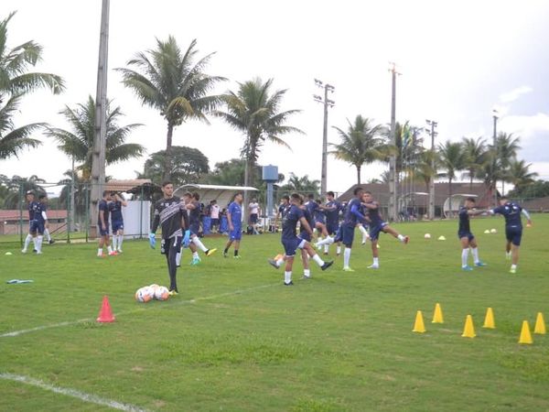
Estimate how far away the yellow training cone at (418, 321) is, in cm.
761.7
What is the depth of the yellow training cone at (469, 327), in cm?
736.5
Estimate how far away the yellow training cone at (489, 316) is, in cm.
790.2
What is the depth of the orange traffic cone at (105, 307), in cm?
815.6
